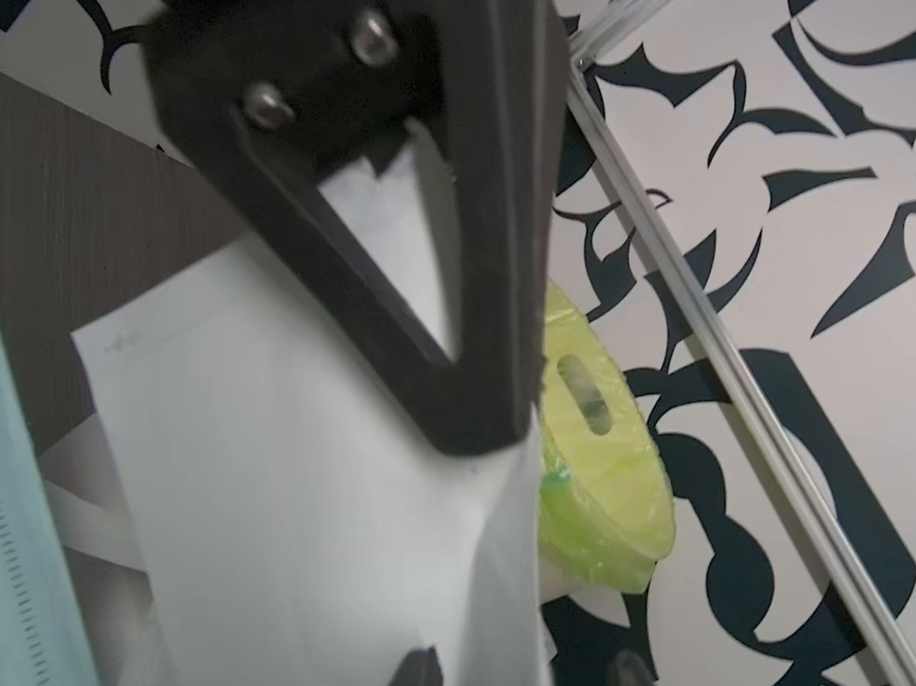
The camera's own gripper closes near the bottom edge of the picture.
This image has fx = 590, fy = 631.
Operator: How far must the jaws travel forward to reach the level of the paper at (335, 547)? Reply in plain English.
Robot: In the pointing direction, the distance still to close between the jaws and the paper at (335, 547) is 0.014 m.
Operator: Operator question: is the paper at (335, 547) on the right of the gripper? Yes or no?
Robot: no
